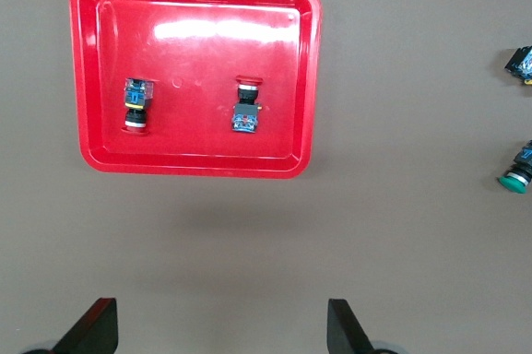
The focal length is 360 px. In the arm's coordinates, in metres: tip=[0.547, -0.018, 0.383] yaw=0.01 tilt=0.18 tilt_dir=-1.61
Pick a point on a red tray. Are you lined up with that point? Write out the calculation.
Red tray: at (197, 58)
Spot straight below the gripper: (241, 143)
Gap right in the picture ≈ -0.059 m
Gap up in the picture ≈ 0.125 m
Picture right, in the arm's axes = (cos(yaw), sin(yaw)) = (cos(0.01), sin(0.01)) = (1.000, 0.010)
Picture up, in the arm's axes = (-sin(yaw), cos(yaw)) = (-0.010, 1.000)
Move = gap right × picture right + gap up × picture up = -0.059 × (1.000, 0.010) + 0.125 × (-0.010, 1.000) = (-0.060, 0.124) m
Target = tip + move = (0.547, -0.018) + (-0.060, 0.124) = (0.487, 0.106) m
Distance to move = √((-0.060)² + 0.124²) = 0.138 m
Lined up (within 0.02 m)? 0.138 ≥ 0.02, so no
